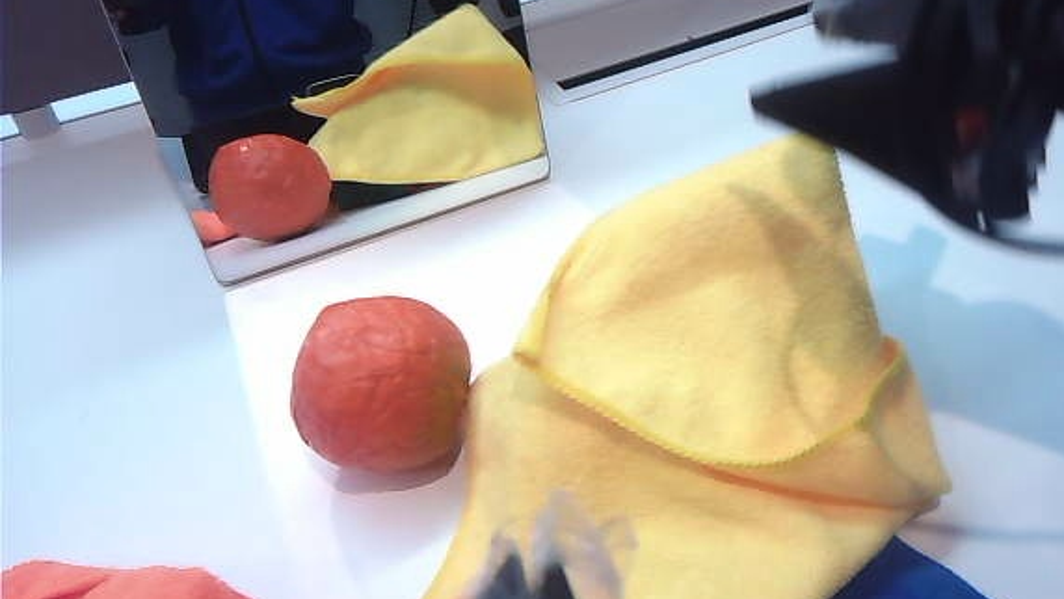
Input: Swinging the camera right or left would put the yellow rag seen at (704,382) closer to the centre of view. Which is it?
Output: Right
Input: Someone behind the camera has a finger on the orange fruit seen at (382,372). Should I tell them to slide it right or left to reach the yellow rag?
Output: Right
